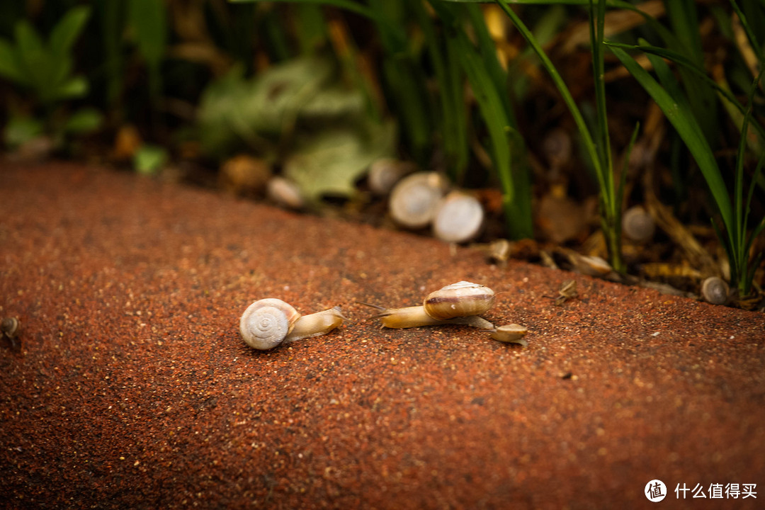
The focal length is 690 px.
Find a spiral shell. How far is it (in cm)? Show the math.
Position in the image: (459, 300)
Edge pixels: (423, 306), (494, 295)
Size in pixels = sqrt((494 - 423)^2 + (306 - 295)^2) = 72 px
Actual size: about 1.6 cm
Depth = focal length * actual size / size in pixels = 690 * 1.6 / 72 = 15.3 cm
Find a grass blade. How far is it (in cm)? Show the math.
Position in the image: (685, 132)
Edge pixels: (613, 46), (732, 239)
Size in pixels = sqrt((732 - 613)^2 + (239 - 46)^2) = 227 px
Actual size: about 5.6 cm
Depth = focal length * actual size / size in pixels = 690 * 5.6 / 227 = 17.0 cm
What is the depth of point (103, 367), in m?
0.16
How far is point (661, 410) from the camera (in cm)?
13.3
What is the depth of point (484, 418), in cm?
13.7
